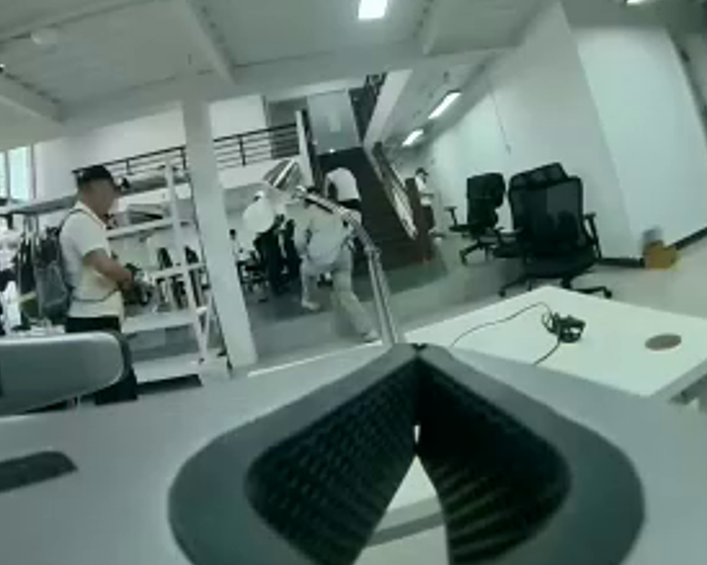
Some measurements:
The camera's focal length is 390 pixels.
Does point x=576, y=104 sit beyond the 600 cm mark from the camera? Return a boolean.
false
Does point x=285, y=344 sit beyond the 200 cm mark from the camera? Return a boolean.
true
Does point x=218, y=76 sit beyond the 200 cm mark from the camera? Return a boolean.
true
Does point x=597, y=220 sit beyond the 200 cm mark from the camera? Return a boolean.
true
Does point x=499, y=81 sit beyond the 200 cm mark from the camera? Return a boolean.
true
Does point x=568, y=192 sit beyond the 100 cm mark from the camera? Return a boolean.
true
